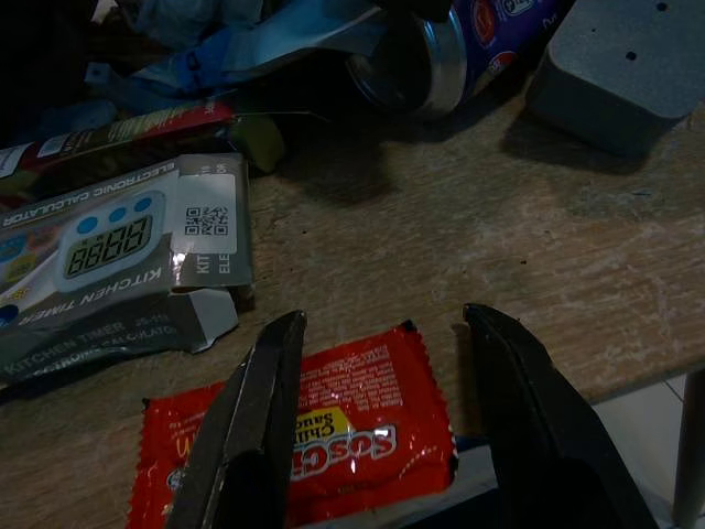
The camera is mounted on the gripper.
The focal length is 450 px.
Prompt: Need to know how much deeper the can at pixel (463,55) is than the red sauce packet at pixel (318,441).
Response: 4.4 centimetres

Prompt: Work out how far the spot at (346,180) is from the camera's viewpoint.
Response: 16.9 centimetres

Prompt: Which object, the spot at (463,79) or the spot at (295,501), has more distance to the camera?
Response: the spot at (463,79)

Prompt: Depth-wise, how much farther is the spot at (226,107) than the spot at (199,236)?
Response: 3.8 centimetres

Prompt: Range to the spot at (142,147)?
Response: 17.5 centimetres

